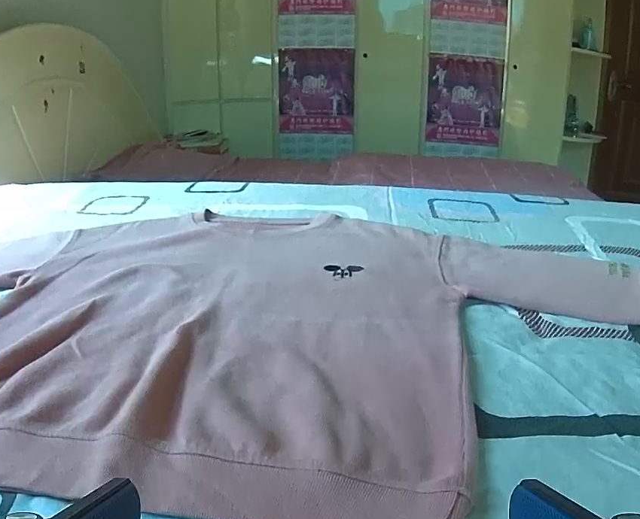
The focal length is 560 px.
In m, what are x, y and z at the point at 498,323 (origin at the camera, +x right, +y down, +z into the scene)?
(0.181, 0.061, 0.549)

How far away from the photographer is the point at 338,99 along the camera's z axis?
9.446 ft

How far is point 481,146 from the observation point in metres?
2.891

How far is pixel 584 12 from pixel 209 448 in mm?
3375

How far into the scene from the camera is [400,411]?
408 millimetres

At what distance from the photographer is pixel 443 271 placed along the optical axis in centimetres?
65.7

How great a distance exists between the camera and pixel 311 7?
2704 millimetres

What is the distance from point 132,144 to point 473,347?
7.637 feet

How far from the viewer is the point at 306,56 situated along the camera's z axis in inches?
110.64

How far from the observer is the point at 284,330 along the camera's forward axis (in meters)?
0.525

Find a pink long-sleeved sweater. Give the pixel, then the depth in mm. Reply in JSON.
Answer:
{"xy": [222, 356], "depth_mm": 477}

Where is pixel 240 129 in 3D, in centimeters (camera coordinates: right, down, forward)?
(-42.8, -71.3, 299.2)

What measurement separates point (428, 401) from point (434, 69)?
2.644 m

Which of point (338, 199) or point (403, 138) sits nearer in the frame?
point (338, 199)

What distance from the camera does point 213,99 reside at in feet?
9.665

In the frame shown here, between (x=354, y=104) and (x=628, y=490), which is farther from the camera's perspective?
(x=354, y=104)

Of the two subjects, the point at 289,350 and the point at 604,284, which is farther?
the point at 604,284

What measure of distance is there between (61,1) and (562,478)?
220.1 cm
